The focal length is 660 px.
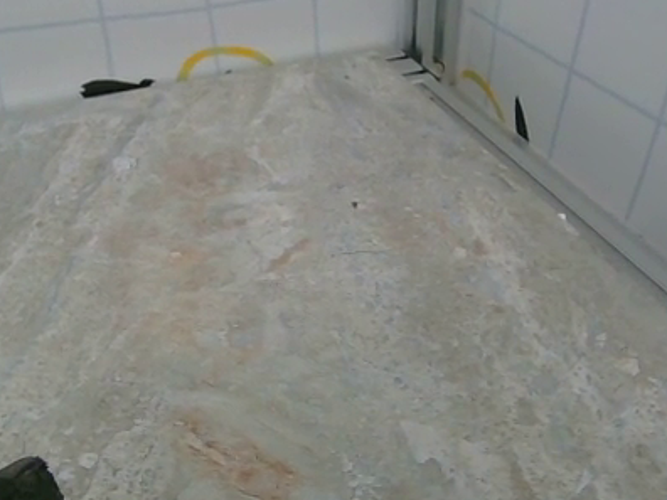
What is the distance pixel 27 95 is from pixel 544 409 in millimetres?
402

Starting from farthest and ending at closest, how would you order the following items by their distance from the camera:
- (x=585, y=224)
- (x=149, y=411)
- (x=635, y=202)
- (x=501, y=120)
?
(x=501, y=120) > (x=635, y=202) > (x=585, y=224) > (x=149, y=411)

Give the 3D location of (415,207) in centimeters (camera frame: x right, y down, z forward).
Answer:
(4.1, -2.1, 32.7)

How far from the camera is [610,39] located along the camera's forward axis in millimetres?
365

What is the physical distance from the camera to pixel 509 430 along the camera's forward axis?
0.223 meters

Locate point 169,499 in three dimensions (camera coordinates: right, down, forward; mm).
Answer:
(-51, 78, 207)

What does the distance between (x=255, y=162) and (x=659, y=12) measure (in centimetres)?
22.5

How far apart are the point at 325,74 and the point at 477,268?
217 millimetres

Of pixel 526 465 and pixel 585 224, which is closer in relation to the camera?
pixel 526 465

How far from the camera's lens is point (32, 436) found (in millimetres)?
227

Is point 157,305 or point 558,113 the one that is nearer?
point 157,305

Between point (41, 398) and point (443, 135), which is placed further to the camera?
point (443, 135)

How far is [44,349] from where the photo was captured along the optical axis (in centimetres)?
25.8

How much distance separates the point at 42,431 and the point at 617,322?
0.219 metres

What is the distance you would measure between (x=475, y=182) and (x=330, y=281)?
107mm

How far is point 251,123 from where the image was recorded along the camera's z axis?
0.398 m

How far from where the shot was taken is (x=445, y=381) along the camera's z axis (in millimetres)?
241

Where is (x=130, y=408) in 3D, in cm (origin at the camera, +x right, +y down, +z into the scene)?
(-7.2, 5.6, 23.6)

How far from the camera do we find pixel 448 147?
1.218 feet

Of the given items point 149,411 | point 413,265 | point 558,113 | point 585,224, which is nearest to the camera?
point 149,411

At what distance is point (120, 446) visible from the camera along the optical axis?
0.223 m

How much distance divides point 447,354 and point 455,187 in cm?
11.7

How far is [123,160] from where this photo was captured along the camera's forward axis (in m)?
0.369
